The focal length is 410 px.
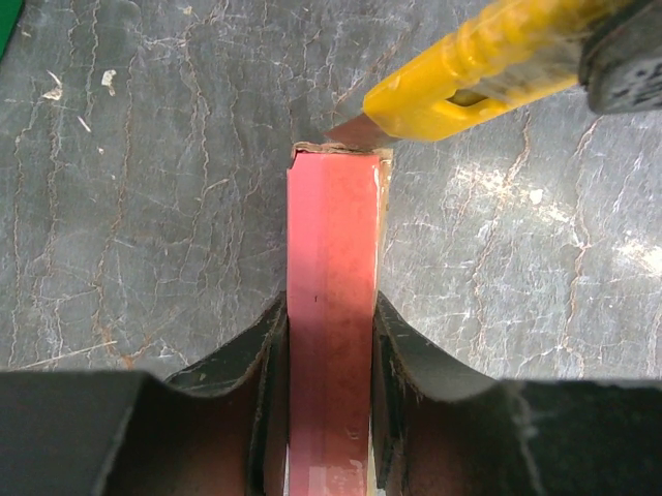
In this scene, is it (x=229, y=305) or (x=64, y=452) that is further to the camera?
(x=229, y=305)

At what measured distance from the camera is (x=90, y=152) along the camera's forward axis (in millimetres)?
182

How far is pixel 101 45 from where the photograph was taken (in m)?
0.175

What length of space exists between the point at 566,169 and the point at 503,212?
0.036 m

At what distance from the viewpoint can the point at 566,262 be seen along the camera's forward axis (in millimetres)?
198

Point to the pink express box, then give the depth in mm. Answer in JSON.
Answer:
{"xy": [331, 269], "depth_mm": 114}

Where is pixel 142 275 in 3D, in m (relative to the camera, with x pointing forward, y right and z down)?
(0.192, -0.093, 0.013)

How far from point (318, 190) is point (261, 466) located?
0.227 ft

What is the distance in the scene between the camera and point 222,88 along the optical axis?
7.09 inches

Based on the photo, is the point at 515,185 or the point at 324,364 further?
the point at 515,185

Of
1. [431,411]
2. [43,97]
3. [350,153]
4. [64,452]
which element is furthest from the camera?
[43,97]

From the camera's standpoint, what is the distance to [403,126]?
8.4cm

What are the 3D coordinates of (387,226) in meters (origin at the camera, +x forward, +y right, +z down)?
(0.192, 0.024, -0.010)

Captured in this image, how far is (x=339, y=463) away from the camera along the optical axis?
122mm

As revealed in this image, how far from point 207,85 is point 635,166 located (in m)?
0.204

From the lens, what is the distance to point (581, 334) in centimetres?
20.5

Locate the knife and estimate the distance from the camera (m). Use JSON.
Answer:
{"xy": [486, 64], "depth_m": 0.061}

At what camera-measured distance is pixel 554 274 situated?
199mm

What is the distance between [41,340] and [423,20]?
0.234m
